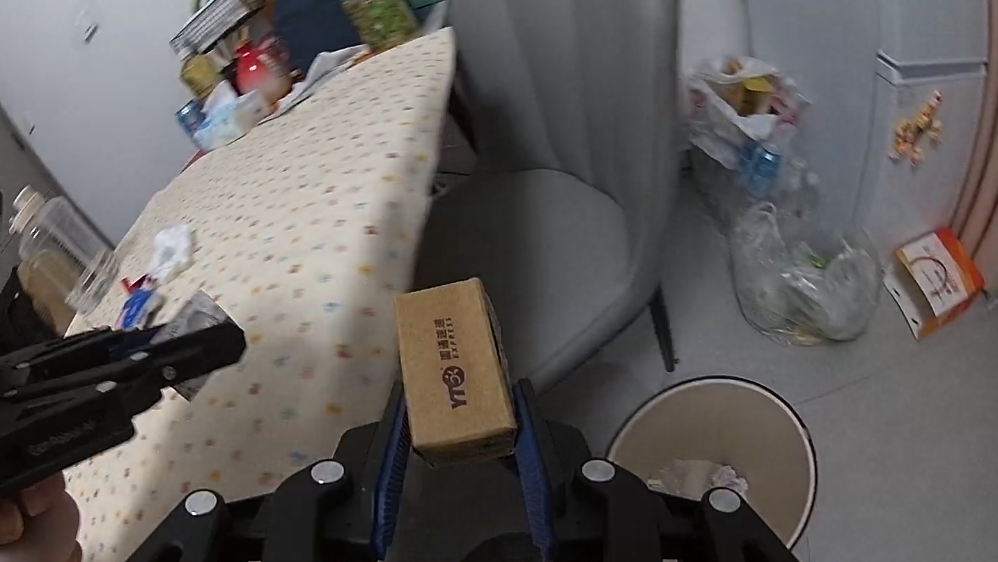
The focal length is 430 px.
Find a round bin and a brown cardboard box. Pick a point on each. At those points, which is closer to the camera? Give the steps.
Round bin: at (730, 421), depth ≈ 43.7 cm
Brown cardboard box: at (452, 362), depth ≈ 10.9 cm
Compare the depths: 10.9 < 43.7
Closer to the camera: brown cardboard box
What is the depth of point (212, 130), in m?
0.632
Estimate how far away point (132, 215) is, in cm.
142.7
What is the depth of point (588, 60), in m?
0.516
